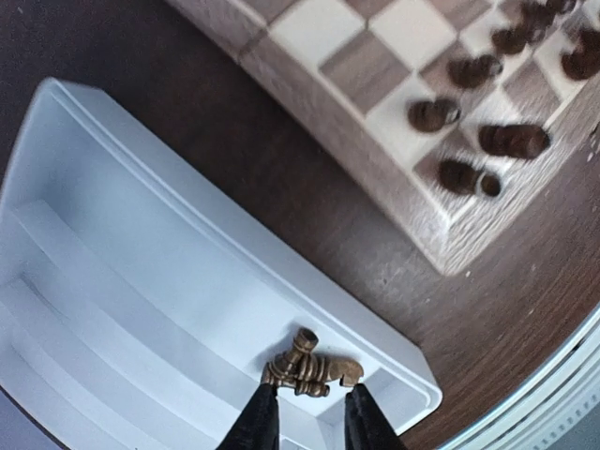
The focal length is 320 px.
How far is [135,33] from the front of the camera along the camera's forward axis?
13.9cm

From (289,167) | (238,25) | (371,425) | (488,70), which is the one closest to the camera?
(371,425)

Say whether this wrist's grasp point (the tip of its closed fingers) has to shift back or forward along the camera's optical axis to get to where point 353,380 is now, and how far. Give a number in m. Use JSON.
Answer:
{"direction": "forward", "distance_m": 0.077}

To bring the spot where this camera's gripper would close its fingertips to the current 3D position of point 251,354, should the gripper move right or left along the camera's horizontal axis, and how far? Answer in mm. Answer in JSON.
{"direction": "left", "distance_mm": 36}

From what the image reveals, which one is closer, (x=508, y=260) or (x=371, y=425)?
(x=371, y=425)

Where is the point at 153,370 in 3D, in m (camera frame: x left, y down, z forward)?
(0.110, 0.097, 0.191)

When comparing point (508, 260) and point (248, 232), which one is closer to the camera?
point (248, 232)

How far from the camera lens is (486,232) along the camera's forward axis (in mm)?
136

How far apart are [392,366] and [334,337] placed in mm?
44

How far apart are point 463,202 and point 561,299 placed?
12.8 cm

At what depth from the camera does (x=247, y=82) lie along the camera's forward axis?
0.146 m

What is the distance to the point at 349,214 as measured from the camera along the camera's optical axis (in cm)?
16.2

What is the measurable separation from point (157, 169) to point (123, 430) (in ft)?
0.816

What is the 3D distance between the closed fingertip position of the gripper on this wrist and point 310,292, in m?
0.051

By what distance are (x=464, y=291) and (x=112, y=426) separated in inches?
12.19

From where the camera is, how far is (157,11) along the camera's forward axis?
0.444 feet

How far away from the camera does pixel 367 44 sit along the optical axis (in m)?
0.117

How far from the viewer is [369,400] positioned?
7.9cm

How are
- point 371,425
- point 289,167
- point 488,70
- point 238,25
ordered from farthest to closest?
point 289,167, point 238,25, point 488,70, point 371,425

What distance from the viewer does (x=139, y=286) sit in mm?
174

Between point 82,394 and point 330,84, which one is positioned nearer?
point 330,84

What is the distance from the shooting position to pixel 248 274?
16.9 cm

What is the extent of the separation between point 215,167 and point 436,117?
0.362 feet

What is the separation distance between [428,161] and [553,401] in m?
0.252

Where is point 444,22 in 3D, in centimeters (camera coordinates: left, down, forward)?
(-6.1, -9.6, 11.2)

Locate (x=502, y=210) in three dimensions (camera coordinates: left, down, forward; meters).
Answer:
(-0.094, -0.011, 0.133)

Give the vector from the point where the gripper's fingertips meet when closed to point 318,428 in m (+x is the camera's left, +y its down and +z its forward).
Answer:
(-0.005, 0.077, 0.090)
